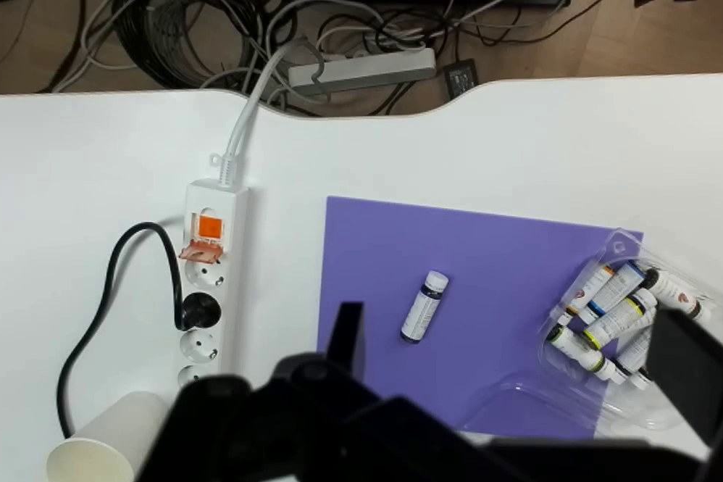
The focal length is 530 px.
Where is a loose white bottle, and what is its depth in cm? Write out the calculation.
Location: (424, 308)
Edge pixels: (407, 341), (441, 273)
Size in pixels = √((441 - 407)² + (341 - 273)²) = 76 px
Real size ≈ 8.1 cm
Depth = focal length × real size / size in pixels = 530 × 8.1 / 76 = 56.5 cm
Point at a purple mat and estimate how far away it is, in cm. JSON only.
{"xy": [386, 239], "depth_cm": 54.7}
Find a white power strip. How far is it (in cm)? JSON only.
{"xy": [234, 211], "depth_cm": 51.9}
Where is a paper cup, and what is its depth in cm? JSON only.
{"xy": [90, 471], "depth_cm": 51.0}
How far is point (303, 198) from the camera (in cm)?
54.2
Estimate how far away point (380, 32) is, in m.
1.29
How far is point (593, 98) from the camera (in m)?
0.51
